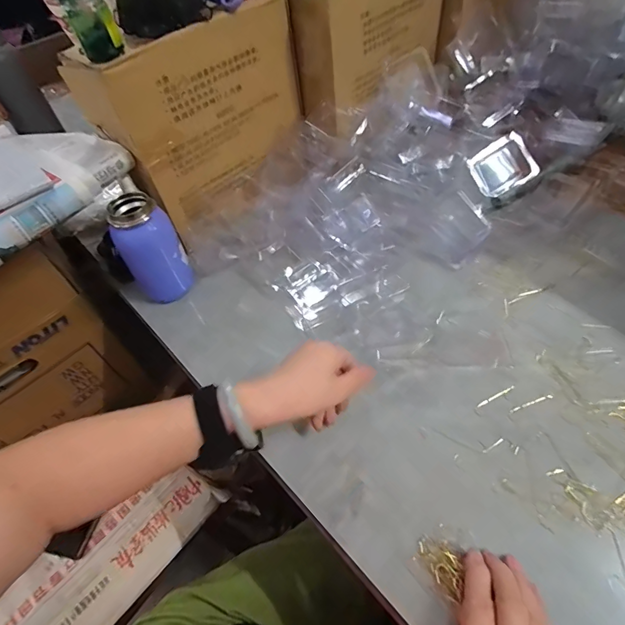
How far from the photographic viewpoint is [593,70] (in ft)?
2.212

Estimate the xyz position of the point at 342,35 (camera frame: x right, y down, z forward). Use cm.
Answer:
(4.2, -38.8, 56.0)

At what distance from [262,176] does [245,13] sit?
0.216 metres

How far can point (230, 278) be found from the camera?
23.01 inches

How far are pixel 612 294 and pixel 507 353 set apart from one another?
0.546 ft

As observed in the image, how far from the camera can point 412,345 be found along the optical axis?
0.483 metres

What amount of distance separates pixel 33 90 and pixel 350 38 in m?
0.756

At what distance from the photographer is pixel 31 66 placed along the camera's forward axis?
84.9 cm

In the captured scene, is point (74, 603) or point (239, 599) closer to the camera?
point (239, 599)

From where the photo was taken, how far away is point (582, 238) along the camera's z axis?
0.559 meters

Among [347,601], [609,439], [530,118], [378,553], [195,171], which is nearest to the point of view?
[378,553]

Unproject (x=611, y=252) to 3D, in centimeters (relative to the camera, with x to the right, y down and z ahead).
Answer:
(40.3, -8.1, 54.0)

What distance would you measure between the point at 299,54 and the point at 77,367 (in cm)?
63.2

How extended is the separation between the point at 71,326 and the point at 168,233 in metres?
0.257

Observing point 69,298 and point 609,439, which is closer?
point 609,439

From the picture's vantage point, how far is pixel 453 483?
14.88 inches

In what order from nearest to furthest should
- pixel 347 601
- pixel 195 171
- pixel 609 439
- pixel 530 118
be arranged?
pixel 609 439 < pixel 347 601 < pixel 195 171 < pixel 530 118

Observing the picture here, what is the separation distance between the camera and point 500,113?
63.3 centimetres

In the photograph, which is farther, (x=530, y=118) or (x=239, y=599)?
(x=530, y=118)

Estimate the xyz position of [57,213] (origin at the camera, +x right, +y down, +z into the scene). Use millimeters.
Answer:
(-304, -117, 476)

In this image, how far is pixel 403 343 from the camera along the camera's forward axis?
48.5 centimetres

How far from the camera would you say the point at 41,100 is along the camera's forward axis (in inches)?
36.85

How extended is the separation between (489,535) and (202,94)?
0.597 metres
